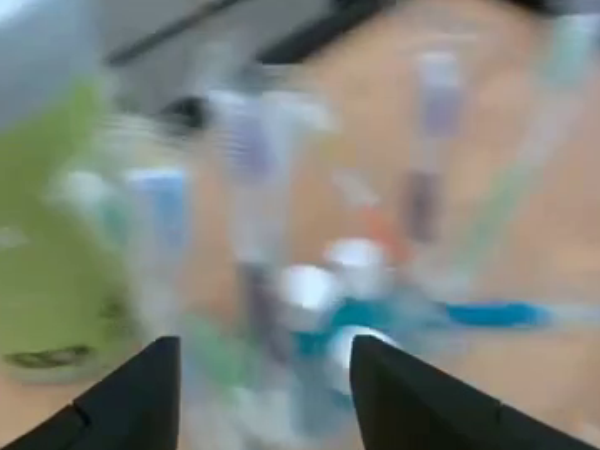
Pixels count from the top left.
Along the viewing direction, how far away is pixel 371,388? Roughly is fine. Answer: Approx. 10cm
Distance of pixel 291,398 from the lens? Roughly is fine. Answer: Approx. 23cm
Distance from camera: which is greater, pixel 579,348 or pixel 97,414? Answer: Pixel 579,348
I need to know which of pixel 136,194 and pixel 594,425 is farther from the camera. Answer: Pixel 594,425
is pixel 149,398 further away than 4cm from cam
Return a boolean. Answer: True
